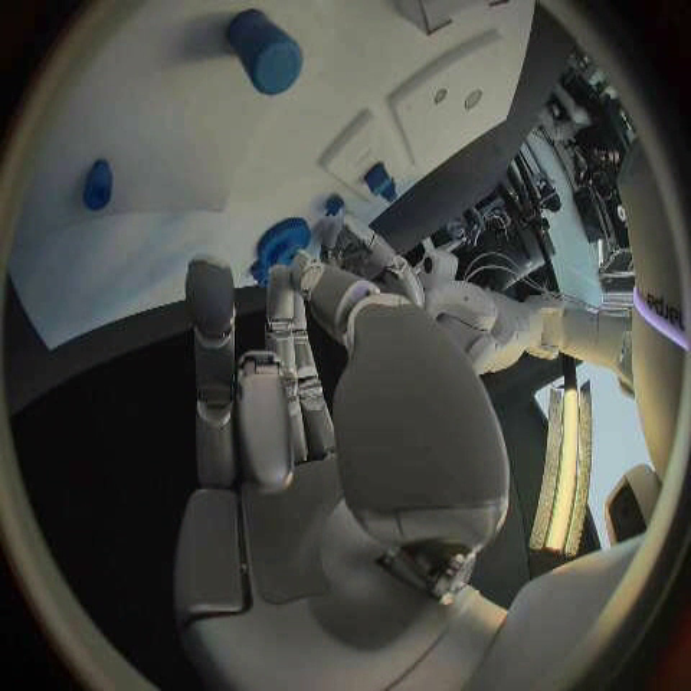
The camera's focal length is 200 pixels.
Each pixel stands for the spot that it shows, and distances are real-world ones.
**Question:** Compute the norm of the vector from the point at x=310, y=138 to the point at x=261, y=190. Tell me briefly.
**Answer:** Looks like 4.8 cm.

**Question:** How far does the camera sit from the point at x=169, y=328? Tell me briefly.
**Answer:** Around 19.3 cm.

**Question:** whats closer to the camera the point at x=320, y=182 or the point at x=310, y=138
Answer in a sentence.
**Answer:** That's the point at x=310, y=138.

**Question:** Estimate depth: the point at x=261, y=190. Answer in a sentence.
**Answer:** It's 12.4 cm away.

